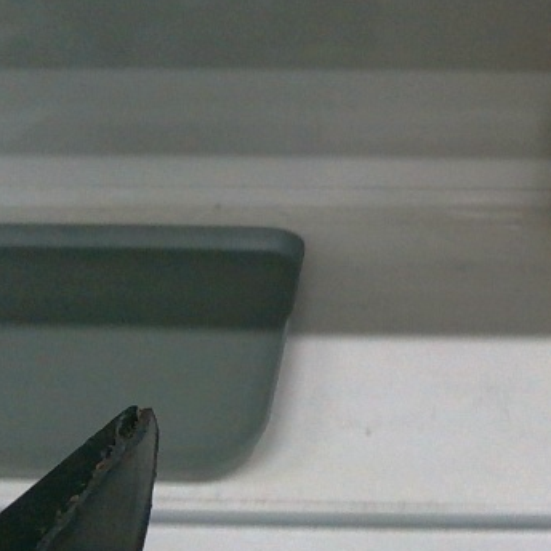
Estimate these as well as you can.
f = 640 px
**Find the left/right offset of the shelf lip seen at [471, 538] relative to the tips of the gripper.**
right by 0.040 m

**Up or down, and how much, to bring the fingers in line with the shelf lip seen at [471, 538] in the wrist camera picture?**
down by 0.167 m

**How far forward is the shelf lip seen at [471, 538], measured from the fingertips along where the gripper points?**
0.107 m

